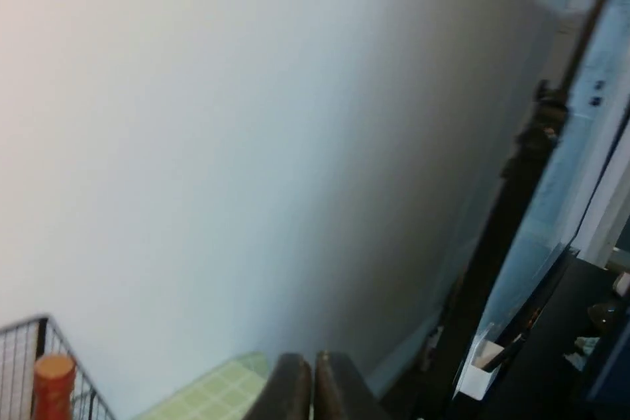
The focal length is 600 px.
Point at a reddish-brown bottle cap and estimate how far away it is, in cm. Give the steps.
Position in the image: (54, 380)
Edge pixels: (33, 393), (71, 393)
Apparent size = 71 - 33 = 38 px
Real size ≈ 2.9 cm
Depth = focal length * real size / apparent size = 600 * 2.9 / 38 = 45.8 cm
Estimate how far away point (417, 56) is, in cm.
108.9
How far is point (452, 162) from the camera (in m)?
1.57
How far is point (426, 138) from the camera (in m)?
1.33
